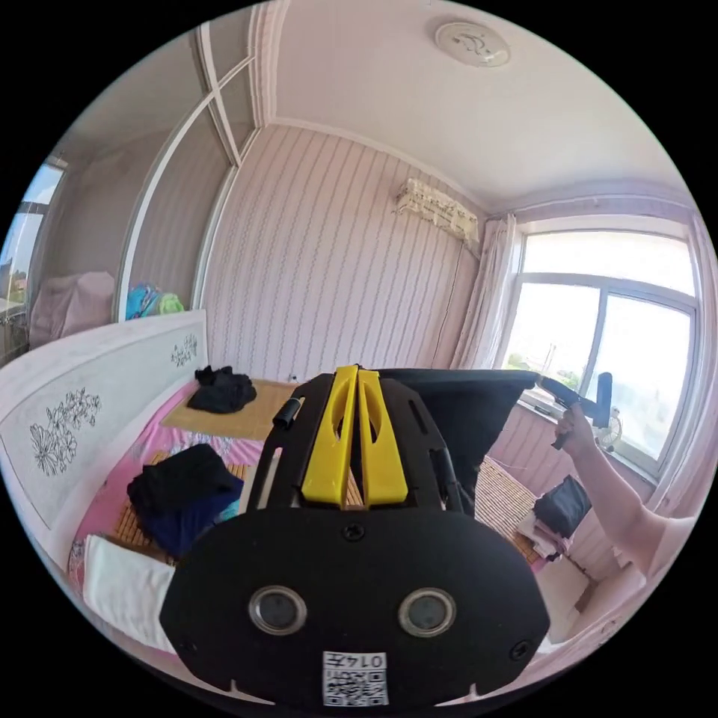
Of point 209,250 and point 417,218, which has the smaller depth? point 209,250
Please report the distance between the lens and point 517,256. 2.11 metres
Tell me the distance between the camera and point 368,212. 1.86 metres
is point 362,281 further away than 3 metres from cam no
Point 325,354 is how far from the camera? 2.25 metres
What's the depth of point 535,288 in this frame? 2.03 metres
Between point 209,250 and point 368,212, how far is it? 1.64 metres
Quick check: how far is point 417,218 from point 517,256? 1.47 metres
